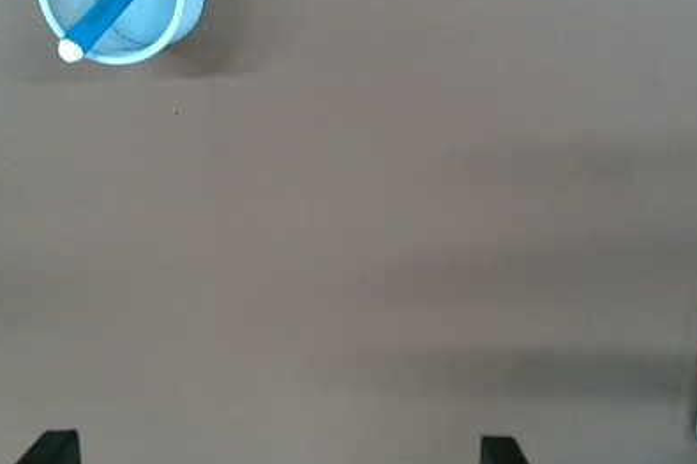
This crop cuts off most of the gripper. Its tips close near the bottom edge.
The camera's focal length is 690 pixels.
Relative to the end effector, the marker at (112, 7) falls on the left.
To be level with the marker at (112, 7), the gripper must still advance 0.291 metres.
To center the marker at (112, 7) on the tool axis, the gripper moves 0.127 metres left and 0.151 metres up.
